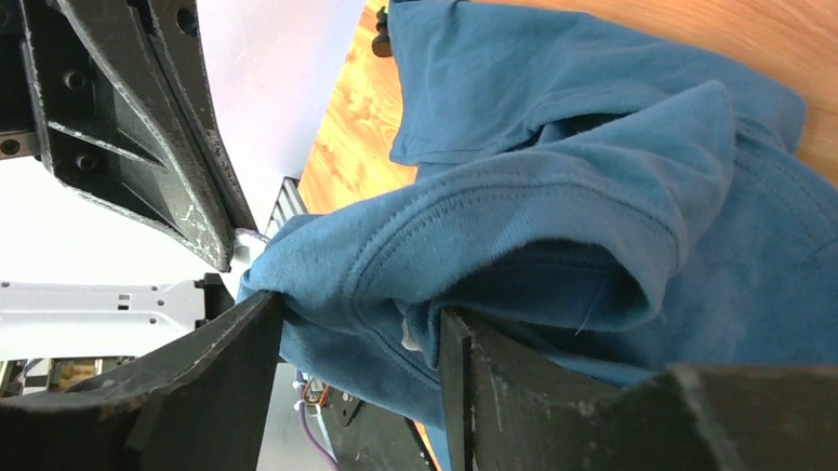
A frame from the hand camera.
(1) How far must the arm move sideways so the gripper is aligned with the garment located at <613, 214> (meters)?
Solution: right 0.064
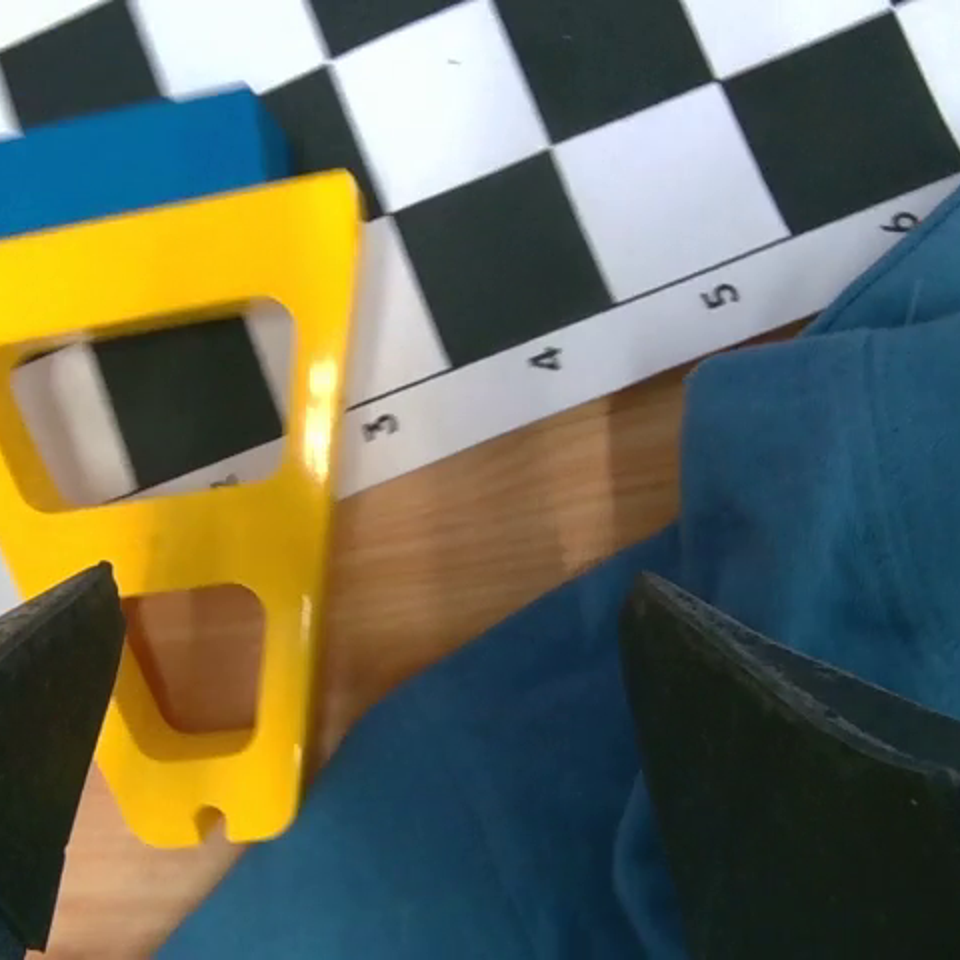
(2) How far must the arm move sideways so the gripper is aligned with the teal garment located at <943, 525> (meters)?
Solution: right 0.088
